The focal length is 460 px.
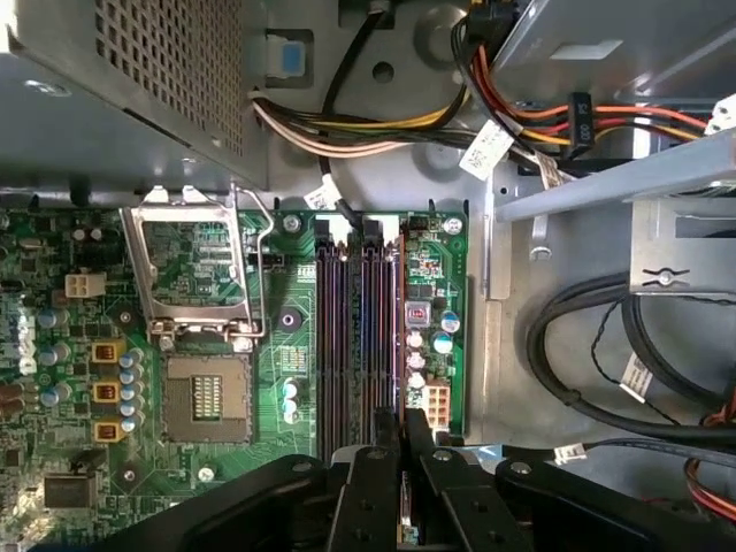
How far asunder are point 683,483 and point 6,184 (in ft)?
1.139

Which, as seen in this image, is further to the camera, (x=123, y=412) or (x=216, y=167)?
(x=123, y=412)

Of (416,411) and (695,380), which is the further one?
(695,380)

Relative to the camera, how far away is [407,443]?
0.133 m

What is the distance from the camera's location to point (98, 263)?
204 mm

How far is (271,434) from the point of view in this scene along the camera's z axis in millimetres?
211

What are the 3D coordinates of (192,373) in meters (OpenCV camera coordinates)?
(-0.081, 0.042, 0.208)

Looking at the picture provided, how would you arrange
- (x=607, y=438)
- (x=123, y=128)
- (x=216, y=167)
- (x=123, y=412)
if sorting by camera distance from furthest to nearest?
(x=607, y=438) > (x=123, y=412) > (x=216, y=167) > (x=123, y=128)

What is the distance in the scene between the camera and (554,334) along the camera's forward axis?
22.3 centimetres

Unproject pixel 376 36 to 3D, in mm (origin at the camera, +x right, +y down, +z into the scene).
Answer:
(4, -113, 208)

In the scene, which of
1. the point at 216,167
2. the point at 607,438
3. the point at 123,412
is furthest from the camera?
the point at 607,438

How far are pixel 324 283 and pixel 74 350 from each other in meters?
0.121

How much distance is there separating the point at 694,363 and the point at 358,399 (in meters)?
0.165

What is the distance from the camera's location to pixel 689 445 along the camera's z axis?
0.192 meters

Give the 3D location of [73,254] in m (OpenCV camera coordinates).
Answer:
(-0.135, -0.012, 0.205)

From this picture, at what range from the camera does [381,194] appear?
21.3 centimetres

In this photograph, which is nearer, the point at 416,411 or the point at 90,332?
the point at 416,411

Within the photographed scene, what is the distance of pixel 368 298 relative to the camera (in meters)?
0.202

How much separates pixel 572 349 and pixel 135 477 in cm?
21.9

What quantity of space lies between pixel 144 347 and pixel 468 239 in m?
0.157

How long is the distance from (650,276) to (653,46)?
7.7 cm

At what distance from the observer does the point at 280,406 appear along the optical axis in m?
0.210

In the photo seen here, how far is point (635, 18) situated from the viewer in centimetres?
12.4
